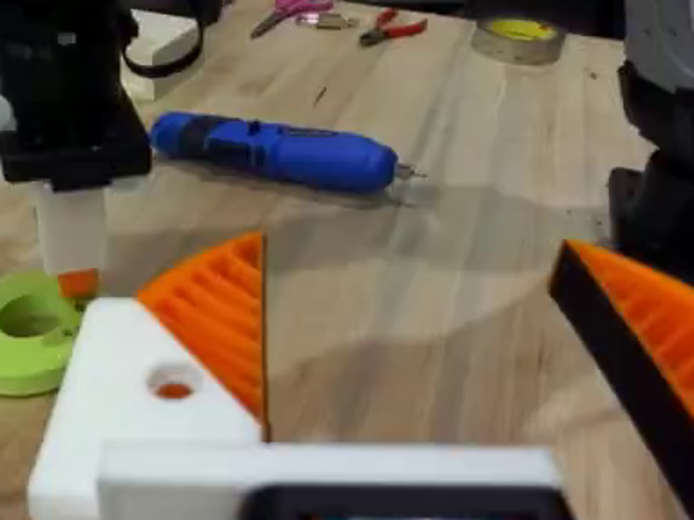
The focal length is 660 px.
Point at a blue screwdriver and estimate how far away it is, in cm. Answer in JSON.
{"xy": [276, 149], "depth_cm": 52.2}
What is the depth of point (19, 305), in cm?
39.0
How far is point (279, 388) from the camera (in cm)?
36.4
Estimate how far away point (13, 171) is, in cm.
29.4
